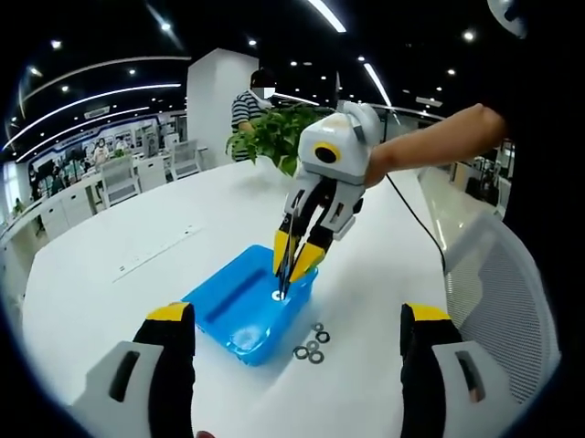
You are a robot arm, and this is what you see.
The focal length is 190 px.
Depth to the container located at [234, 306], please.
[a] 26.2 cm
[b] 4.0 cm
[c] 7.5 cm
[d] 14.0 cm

a

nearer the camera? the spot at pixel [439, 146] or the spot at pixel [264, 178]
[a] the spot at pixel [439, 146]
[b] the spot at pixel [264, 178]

a

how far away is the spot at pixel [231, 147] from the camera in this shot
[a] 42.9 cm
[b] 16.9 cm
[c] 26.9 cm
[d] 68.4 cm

d

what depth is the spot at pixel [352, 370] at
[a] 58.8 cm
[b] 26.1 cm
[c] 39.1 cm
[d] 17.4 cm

d

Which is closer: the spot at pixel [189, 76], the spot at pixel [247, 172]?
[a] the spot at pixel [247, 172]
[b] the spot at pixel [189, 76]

a

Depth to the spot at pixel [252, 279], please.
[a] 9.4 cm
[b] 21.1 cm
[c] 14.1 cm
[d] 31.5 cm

d

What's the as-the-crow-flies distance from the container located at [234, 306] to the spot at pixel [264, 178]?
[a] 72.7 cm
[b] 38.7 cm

a

